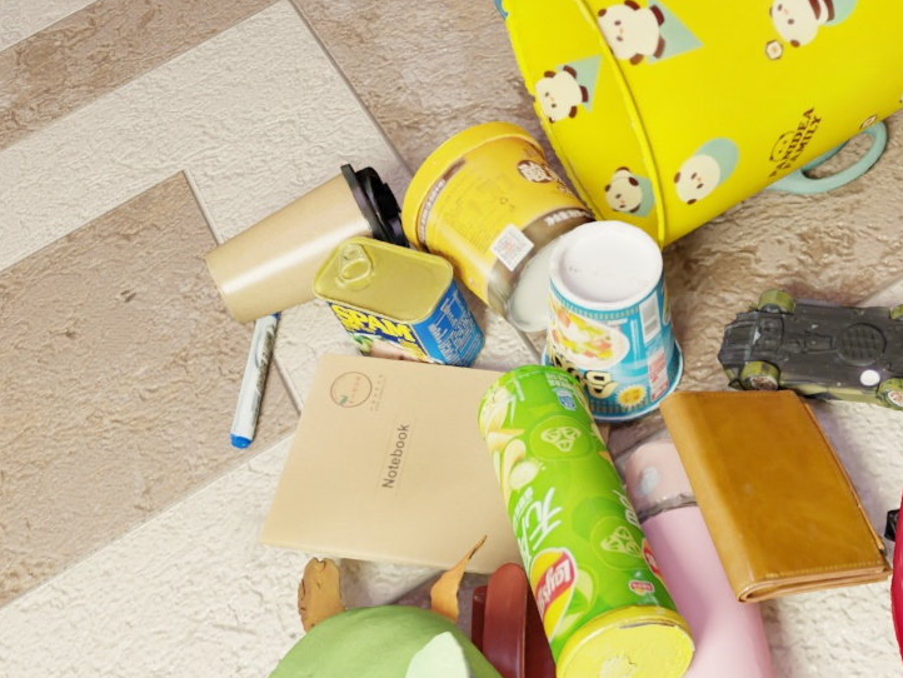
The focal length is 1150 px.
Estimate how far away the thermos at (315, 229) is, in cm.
86.5
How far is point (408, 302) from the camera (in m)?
0.79
